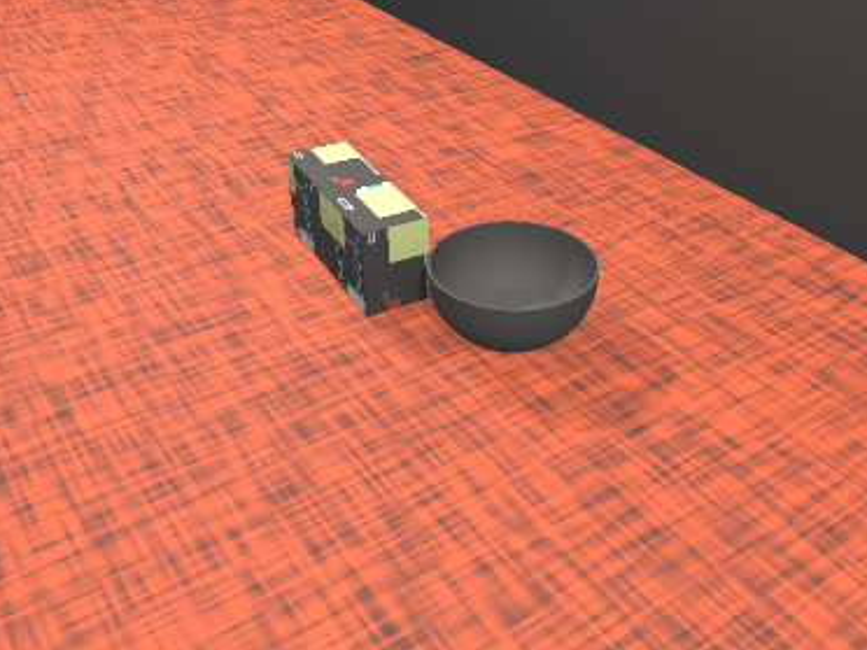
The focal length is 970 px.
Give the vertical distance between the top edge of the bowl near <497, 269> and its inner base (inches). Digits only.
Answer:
1.4
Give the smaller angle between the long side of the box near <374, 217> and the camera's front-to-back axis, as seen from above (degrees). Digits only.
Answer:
27
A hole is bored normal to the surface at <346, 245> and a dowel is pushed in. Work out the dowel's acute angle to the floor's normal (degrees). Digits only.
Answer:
90
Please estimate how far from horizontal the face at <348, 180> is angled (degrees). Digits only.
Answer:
0
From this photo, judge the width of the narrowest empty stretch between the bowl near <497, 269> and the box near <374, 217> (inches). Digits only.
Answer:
0.3
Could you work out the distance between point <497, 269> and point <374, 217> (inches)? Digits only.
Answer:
3.0
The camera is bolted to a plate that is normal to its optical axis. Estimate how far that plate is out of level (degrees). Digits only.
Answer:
55
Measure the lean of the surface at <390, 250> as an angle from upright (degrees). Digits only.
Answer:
0
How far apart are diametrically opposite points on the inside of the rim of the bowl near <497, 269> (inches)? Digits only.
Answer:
3.4
